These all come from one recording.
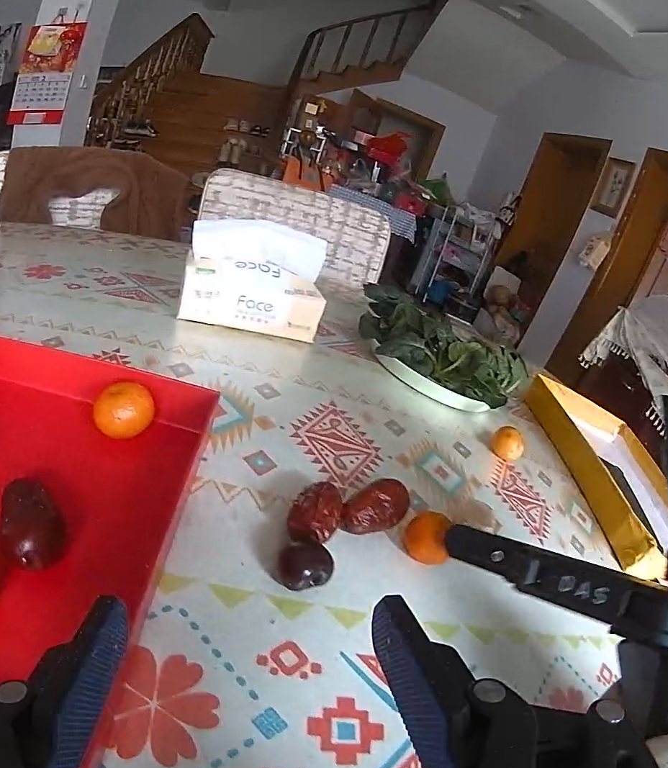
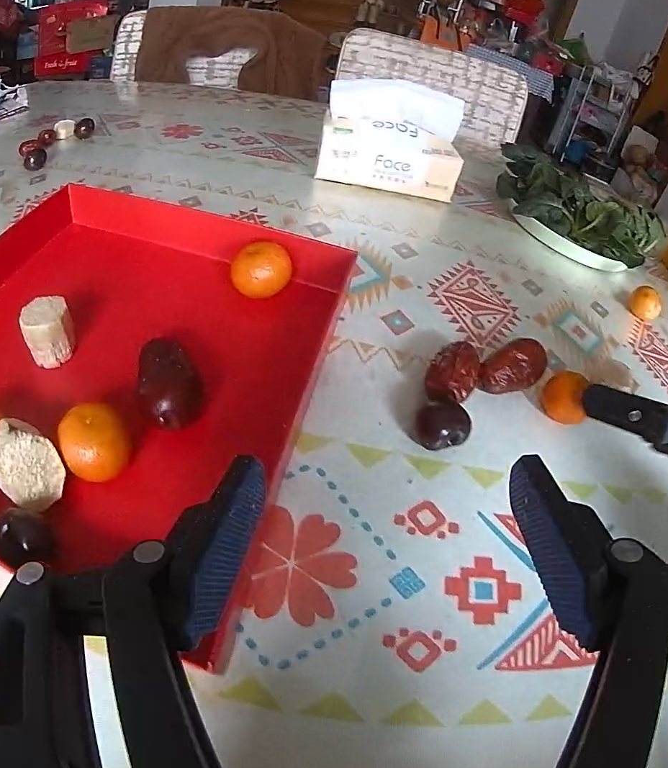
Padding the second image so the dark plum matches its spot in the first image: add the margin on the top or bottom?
top

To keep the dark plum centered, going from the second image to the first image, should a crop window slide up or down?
down

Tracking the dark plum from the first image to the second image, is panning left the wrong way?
yes

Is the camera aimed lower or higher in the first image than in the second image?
higher

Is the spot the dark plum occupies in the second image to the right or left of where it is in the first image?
right

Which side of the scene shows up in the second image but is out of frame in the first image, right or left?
left

